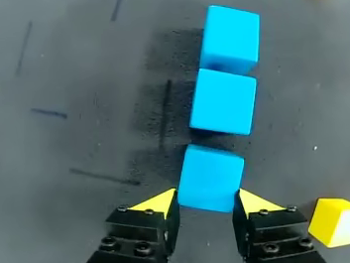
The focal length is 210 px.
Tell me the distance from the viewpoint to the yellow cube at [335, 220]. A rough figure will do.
It's roughly 11 cm from the lens.
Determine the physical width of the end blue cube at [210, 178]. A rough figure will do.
Close to 3 cm.
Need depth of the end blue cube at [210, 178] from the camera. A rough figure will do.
About 10 cm from the camera.
